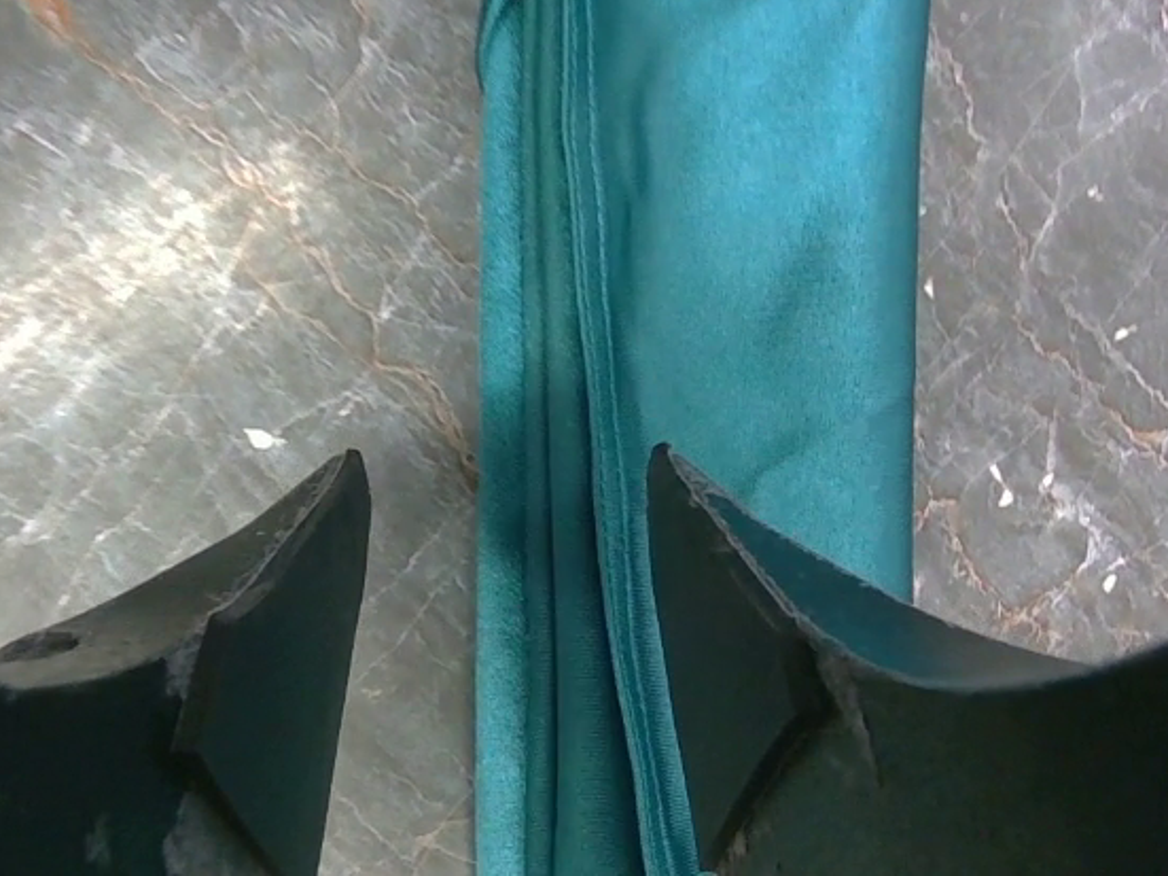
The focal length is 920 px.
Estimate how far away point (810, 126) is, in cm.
17.6
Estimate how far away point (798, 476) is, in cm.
18.0
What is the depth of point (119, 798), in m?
0.057
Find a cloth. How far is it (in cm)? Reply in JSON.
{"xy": [704, 26], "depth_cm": 17.2}
